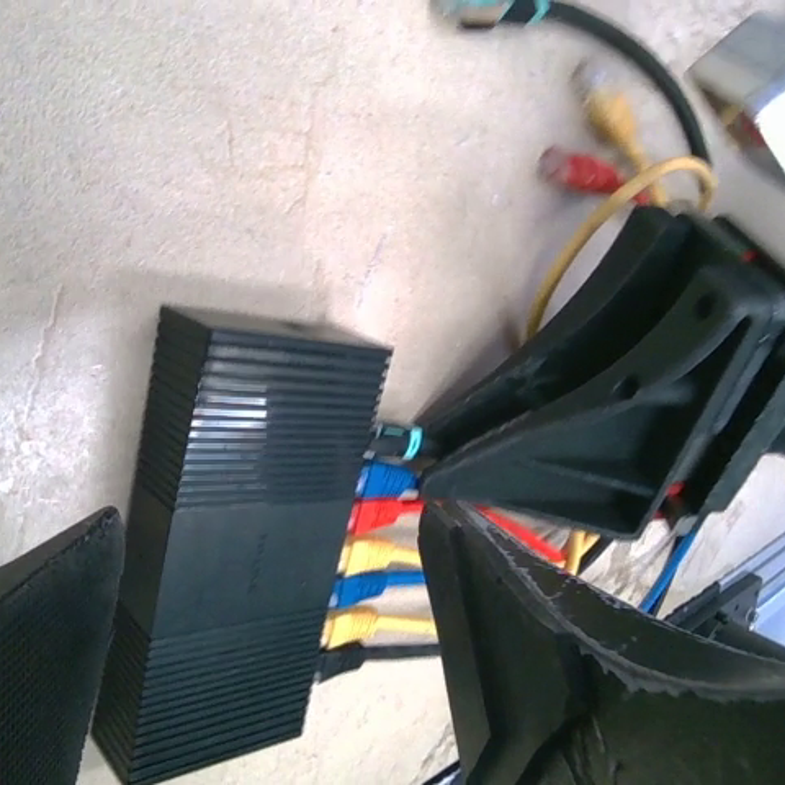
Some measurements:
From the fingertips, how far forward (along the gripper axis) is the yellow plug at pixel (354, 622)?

around 3.2 cm

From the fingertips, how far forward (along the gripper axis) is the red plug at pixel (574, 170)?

around 17.7 cm

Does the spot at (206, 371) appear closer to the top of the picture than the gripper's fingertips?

yes

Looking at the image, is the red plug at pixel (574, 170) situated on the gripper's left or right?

right

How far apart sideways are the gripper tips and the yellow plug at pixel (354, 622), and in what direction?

right 2.0 cm

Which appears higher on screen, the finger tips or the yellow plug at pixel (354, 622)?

the finger tips

